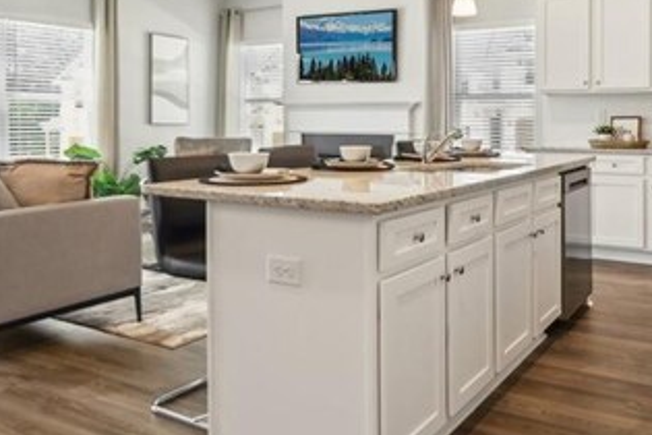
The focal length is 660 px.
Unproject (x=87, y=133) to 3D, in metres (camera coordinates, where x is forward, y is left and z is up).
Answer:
(7.17, 2.40, 0.89)

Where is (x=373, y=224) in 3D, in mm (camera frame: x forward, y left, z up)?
(1896, -141, -17)

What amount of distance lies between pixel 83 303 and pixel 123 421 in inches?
49.4

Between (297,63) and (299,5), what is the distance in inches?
25.5

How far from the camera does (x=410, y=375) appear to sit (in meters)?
2.13

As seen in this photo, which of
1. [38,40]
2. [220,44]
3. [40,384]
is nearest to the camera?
[40,384]

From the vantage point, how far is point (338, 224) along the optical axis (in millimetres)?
1948

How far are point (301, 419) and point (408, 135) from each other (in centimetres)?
488

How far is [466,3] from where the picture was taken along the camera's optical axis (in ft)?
13.6

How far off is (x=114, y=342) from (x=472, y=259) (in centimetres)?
216

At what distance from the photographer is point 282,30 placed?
7.87 metres

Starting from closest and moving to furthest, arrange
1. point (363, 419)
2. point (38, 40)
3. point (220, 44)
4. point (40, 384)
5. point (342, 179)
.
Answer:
1. point (363, 419)
2. point (342, 179)
3. point (40, 384)
4. point (38, 40)
5. point (220, 44)

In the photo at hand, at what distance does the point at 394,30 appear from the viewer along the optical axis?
21.5ft

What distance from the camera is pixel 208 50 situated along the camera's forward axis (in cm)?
830

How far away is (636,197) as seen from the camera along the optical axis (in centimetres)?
497

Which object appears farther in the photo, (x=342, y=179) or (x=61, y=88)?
(x=61, y=88)

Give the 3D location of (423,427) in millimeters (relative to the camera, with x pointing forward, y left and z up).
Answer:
(2237, -328, -675)

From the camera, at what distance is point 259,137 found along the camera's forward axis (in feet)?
27.6

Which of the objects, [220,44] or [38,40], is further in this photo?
[220,44]

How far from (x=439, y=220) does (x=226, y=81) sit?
259 inches

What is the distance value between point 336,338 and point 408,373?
28cm

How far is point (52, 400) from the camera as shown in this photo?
3.06 metres

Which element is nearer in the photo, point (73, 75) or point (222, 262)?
point (222, 262)
